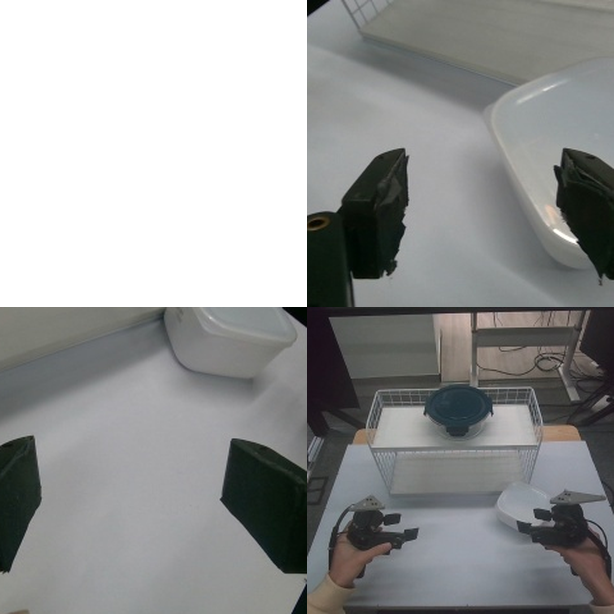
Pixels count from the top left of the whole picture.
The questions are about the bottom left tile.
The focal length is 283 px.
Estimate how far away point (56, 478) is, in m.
0.21
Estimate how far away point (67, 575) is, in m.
0.18
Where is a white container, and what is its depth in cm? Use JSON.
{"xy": [229, 336], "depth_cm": 26.9}
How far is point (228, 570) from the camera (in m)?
0.21
